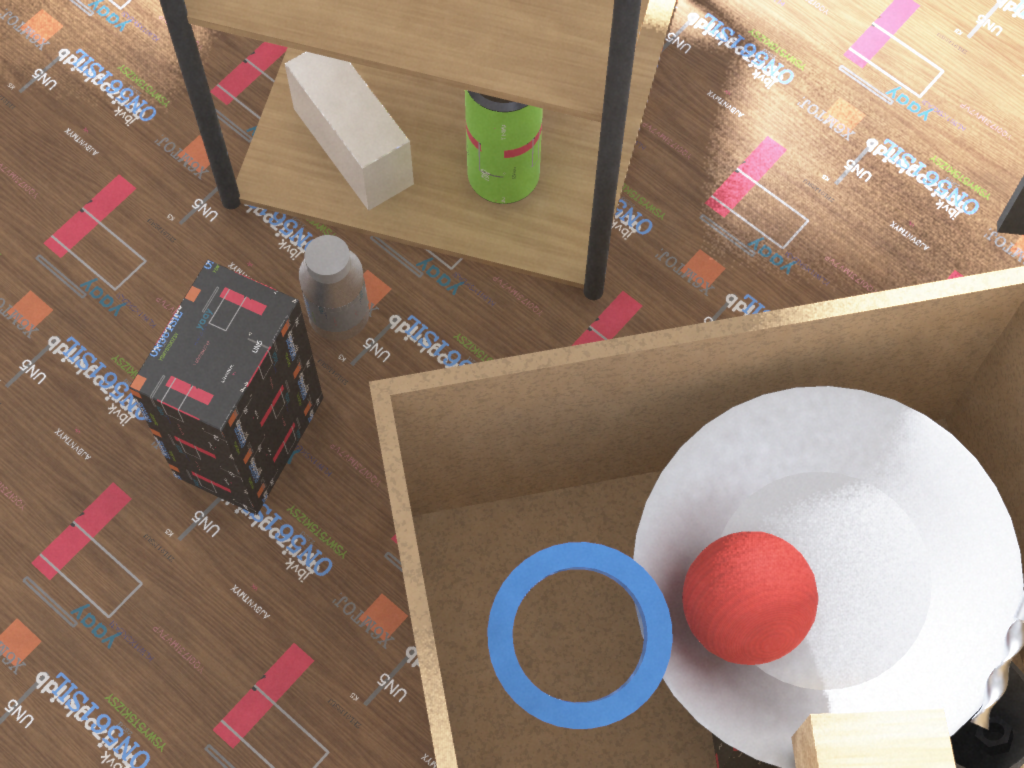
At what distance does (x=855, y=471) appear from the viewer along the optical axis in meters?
1.014

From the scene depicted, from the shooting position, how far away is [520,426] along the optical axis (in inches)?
40.84

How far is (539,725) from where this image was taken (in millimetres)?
1099

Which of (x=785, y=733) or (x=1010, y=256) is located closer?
(x=785, y=733)

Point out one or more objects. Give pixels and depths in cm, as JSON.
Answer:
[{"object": "box", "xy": [230, 386], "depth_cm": 101.8}]

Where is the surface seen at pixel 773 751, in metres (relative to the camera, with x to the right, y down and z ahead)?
(0.149, 0.209, 0.965)

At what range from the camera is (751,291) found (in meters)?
1.224

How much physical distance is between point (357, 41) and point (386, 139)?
0.167 m

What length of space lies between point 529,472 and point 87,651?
314 millimetres

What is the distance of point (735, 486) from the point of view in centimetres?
101.2

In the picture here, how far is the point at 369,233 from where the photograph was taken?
1236 mm

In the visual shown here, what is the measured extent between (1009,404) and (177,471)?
0.546 m

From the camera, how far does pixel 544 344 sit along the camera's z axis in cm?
120.7

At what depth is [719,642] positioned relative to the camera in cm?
94.1

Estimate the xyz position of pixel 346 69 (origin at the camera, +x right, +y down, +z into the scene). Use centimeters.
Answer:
(-11.8, -22.5, 121.2)

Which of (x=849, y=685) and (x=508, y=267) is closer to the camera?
(x=849, y=685)

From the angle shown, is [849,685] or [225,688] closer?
[849,685]

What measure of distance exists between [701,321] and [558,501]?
0.564 ft
